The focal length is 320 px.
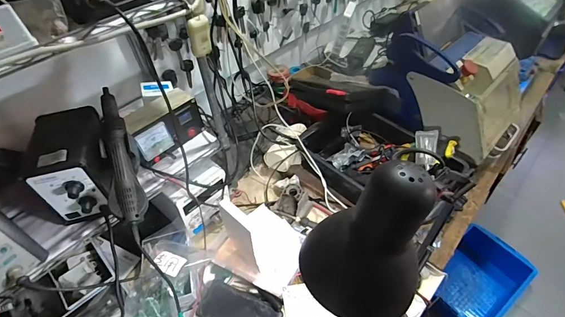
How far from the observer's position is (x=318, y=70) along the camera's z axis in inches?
41.50

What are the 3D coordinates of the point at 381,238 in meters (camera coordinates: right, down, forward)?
(0.088, 0.071, 0.278)

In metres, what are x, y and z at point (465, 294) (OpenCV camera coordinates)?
(0.791, 0.588, 1.328)

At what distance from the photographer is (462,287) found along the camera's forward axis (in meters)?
1.335

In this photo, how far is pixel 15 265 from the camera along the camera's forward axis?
506 millimetres

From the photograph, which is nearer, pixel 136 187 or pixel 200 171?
pixel 136 187

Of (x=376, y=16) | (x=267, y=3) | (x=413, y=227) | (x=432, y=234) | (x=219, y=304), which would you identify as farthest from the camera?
(x=376, y=16)

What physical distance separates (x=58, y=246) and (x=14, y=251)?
6.4 centimetres

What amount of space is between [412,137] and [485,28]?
37.9 cm

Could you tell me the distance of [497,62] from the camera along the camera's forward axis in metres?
0.780

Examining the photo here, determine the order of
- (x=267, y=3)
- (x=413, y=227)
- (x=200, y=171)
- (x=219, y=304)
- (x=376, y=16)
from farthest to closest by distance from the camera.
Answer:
(x=376, y=16), (x=267, y=3), (x=200, y=171), (x=219, y=304), (x=413, y=227)

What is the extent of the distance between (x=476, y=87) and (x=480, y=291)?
3.408 feet

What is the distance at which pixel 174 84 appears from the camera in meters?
0.848

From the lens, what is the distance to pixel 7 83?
647 mm

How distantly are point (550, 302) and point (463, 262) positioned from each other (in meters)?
0.366

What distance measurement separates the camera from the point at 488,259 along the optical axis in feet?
4.593

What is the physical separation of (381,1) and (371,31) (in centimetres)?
18.0

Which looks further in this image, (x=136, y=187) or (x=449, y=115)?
(x=449, y=115)

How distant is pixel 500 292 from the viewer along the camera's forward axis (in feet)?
4.344

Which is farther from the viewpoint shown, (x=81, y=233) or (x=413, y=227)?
(x=81, y=233)

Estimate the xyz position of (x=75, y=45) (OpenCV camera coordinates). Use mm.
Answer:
(-252, -138, 413)

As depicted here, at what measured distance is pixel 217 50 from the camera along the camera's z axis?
89.2cm

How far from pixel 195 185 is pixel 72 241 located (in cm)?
22.7
